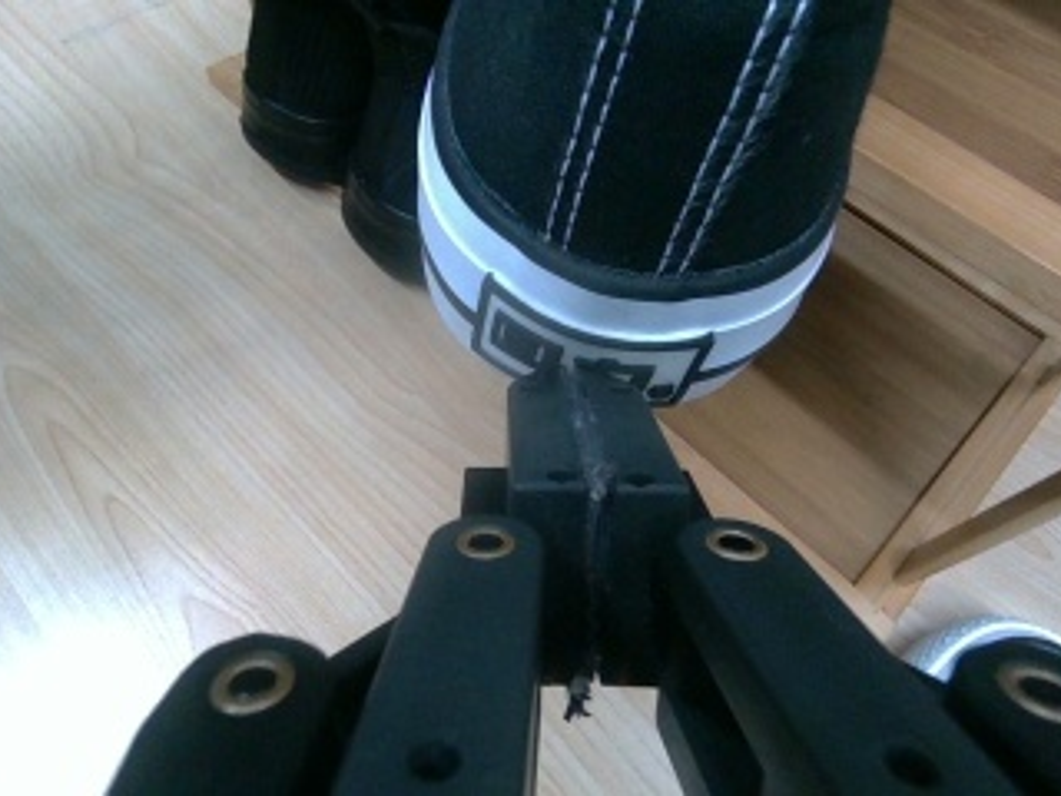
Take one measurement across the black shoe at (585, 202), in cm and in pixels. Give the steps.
Real size ≈ 7.9 cm
Endpoints: (422, 202), (840, 202)
Size in pixels = 840 - 422 = 418 px
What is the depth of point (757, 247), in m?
0.13
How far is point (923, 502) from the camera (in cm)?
32.0
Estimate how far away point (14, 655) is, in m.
0.28
